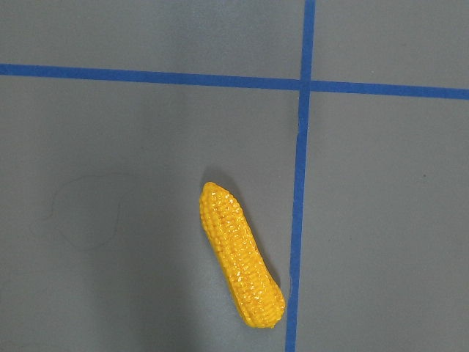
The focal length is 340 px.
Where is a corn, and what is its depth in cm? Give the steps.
Position in the image: (258, 297)
Edges: (204, 186), (272, 327)
Size in the image = √((272 - 204)² + (327 - 186)²) = 157 px
Physical size ≈ 13.6 cm
Distance from the camera = focal length × physical size / size in the image = 340 × 13.6 / 157 = 29.5 cm
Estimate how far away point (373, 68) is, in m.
0.318
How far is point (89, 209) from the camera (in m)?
0.312
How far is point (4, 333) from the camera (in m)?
0.316
